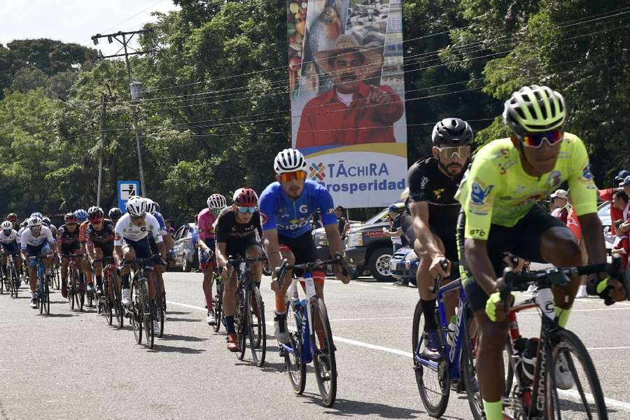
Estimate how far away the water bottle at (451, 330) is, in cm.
658.6
